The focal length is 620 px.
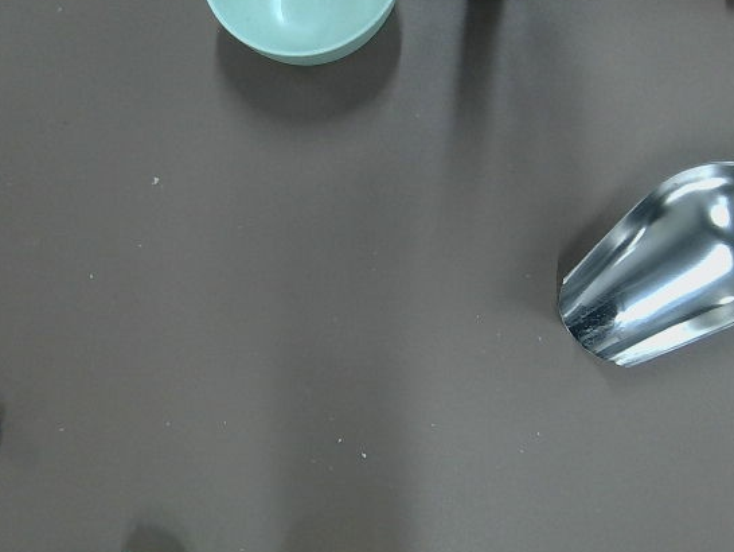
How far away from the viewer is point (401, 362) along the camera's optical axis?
0.43m

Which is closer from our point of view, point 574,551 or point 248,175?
point 574,551

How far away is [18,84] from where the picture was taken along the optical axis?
479 mm

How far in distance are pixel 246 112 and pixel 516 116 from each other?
194 millimetres

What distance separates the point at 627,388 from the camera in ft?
1.34

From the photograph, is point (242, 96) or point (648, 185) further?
point (242, 96)

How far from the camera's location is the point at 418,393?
425mm

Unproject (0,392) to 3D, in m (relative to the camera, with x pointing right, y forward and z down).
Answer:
(-0.269, 0.461, 0.086)

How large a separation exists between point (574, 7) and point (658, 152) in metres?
0.12

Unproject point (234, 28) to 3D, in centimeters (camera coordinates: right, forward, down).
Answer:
(-8.6, 40.7, -16.1)

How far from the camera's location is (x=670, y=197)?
0.38 m

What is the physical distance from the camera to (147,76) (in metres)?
0.47

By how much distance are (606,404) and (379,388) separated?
0.499ft

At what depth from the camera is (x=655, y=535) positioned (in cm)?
40.0

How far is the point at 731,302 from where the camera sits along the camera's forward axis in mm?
381

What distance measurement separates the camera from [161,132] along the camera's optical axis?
1.517ft

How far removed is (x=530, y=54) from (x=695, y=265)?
0.596 feet

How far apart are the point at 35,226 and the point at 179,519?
23.9 cm

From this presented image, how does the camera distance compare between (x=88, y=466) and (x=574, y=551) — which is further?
(x=88, y=466)

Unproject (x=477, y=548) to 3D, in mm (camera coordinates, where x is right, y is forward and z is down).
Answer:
(74, 412, 182)

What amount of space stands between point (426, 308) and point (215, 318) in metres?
0.15
